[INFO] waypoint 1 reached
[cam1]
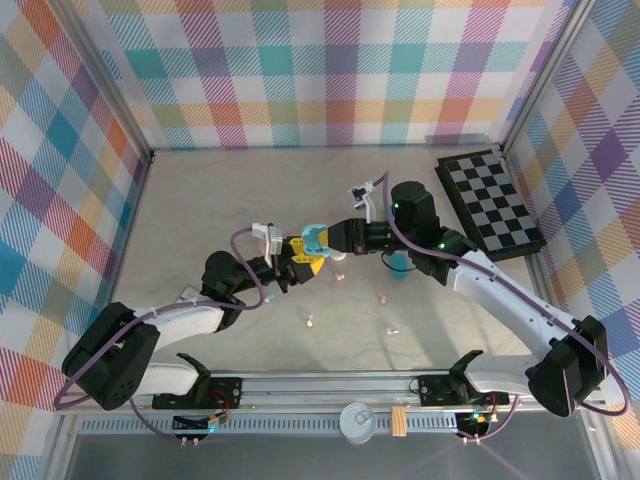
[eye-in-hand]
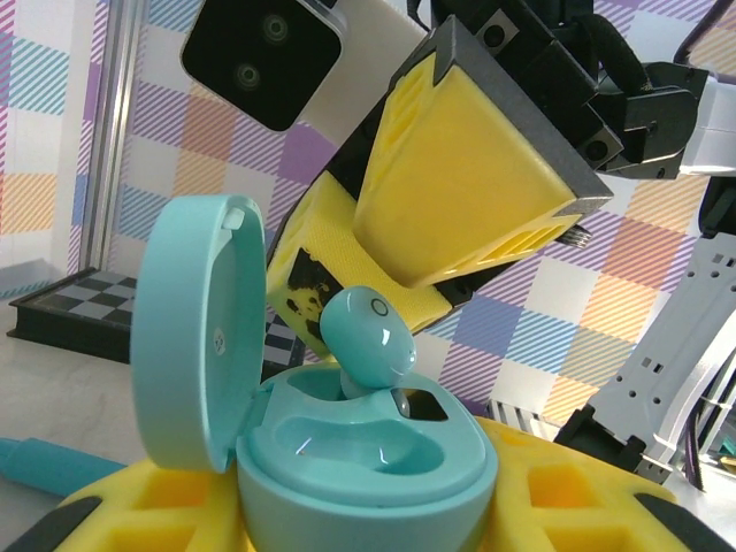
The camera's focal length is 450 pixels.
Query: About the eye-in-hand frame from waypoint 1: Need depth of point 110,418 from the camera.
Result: about 45.6 centimetres
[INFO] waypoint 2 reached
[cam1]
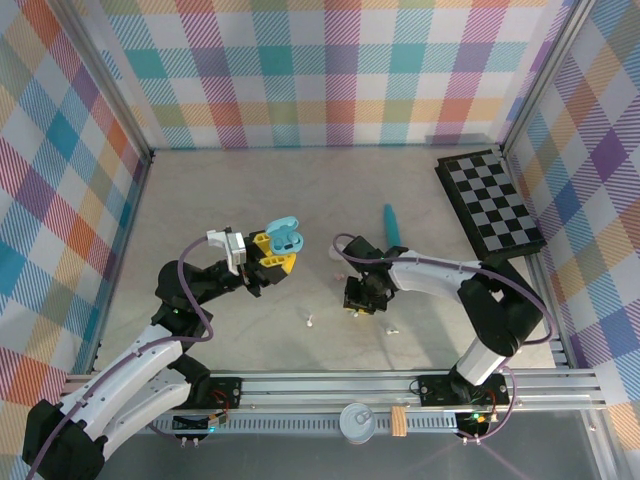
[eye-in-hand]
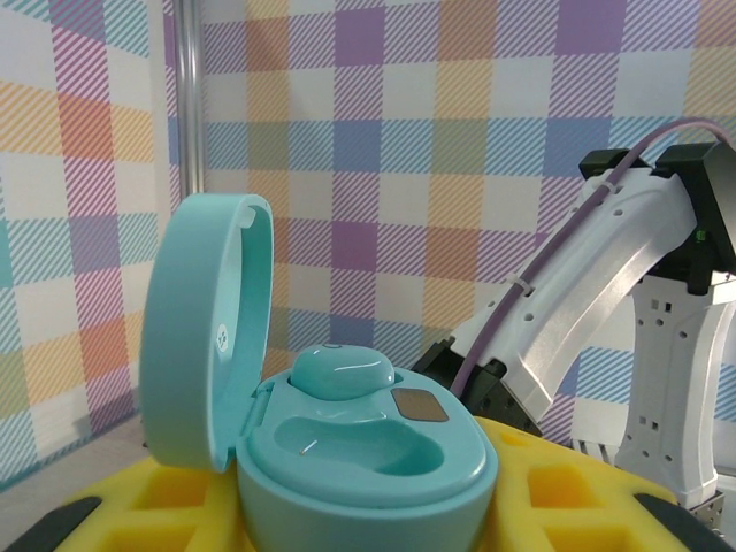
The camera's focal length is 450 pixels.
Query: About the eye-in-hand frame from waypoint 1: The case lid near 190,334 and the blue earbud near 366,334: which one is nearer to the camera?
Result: the case lid
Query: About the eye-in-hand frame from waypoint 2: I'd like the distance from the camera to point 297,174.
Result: about 83.4 centimetres
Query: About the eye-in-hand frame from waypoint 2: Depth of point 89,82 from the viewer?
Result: about 67.7 centimetres
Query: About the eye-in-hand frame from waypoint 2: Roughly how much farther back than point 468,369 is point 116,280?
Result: about 49.6 centimetres
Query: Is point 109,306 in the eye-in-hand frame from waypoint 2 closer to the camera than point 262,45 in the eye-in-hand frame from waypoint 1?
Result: no
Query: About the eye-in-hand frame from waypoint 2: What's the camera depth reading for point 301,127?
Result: about 81.5 centimetres
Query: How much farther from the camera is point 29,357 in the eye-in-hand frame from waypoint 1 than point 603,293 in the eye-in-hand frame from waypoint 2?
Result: 23.1 centimetres
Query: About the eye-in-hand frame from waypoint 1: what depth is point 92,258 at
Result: about 79.5 centimetres
